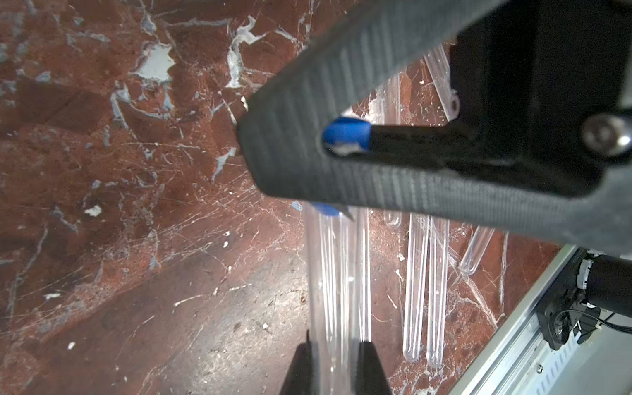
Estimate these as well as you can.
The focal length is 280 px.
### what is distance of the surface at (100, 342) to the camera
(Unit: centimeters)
15.4 cm

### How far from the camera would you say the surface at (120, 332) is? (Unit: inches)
6.2 in

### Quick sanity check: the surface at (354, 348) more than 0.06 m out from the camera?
yes

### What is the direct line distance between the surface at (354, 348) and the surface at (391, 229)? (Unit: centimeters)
14.6 cm

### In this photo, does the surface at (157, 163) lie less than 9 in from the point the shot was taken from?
yes

